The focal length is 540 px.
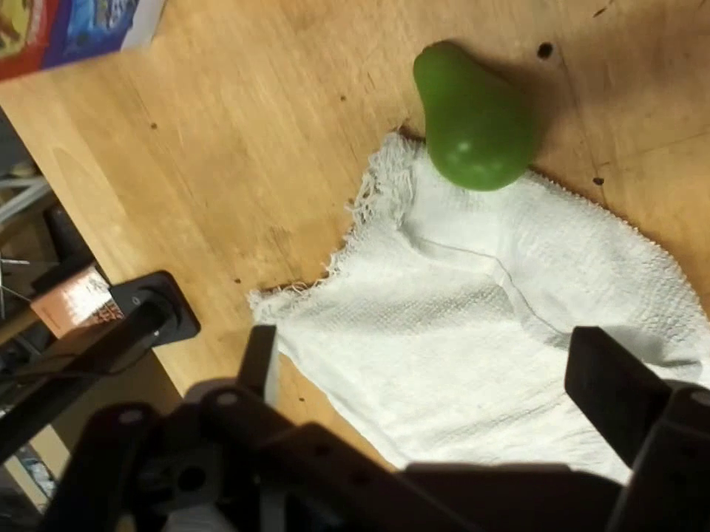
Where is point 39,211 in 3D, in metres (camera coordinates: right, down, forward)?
(-1.031, -0.178, 1.715)

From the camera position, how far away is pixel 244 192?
1.467ft

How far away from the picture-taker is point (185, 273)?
50.9cm

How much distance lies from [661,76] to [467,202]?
13.1cm

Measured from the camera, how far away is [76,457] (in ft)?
0.30

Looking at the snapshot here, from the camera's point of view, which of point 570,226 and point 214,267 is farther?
point 214,267

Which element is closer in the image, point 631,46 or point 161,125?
point 631,46

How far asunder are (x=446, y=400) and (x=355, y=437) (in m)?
0.12

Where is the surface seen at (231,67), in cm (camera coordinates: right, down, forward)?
(-9.3, -14.8, 40.1)

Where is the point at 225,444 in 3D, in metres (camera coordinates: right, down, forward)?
(-0.025, 0.035, 0.105)

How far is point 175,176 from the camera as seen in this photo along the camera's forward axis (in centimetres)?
46.2

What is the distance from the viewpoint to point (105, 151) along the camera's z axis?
0.47 meters

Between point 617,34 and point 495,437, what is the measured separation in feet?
1.06

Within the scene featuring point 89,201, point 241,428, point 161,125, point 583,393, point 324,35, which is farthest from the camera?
point 89,201

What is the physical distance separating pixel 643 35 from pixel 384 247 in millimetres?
203

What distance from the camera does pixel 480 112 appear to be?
1.003ft

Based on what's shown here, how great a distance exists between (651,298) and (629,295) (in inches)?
0.45

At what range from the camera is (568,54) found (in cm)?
33.0

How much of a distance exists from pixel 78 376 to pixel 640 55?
0.47m

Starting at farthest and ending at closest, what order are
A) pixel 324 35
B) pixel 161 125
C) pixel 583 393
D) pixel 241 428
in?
pixel 161 125 → pixel 324 35 → pixel 583 393 → pixel 241 428

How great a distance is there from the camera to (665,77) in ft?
1.05

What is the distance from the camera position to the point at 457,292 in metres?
0.42

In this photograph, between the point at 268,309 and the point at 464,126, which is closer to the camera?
the point at 464,126
